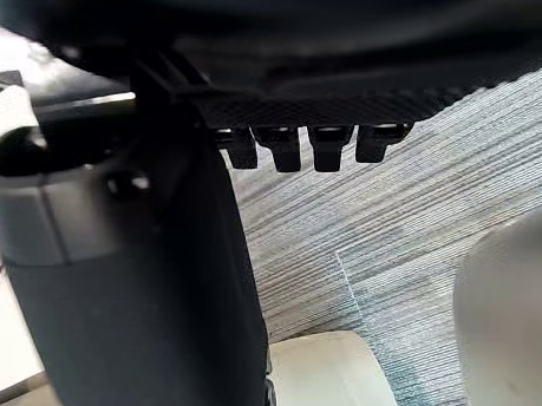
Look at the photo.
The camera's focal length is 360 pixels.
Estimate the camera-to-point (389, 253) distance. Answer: 535 millimetres.
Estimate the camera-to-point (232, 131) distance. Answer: 83 millimetres.
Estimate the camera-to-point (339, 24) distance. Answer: 47 millimetres.
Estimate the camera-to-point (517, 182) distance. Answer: 480 millimetres.
